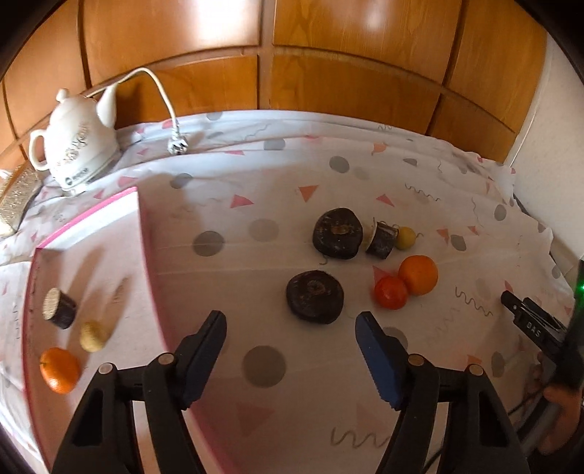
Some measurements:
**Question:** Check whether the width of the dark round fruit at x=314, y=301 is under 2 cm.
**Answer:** no

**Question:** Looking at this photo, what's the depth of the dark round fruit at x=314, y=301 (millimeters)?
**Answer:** It's 157 mm away.

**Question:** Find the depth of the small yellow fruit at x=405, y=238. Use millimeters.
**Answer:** 212 mm or so.

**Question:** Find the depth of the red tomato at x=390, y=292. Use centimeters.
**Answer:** I'd say 16.7 cm.

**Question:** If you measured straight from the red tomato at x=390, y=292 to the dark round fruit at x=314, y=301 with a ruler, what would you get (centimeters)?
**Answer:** ~6.5 cm

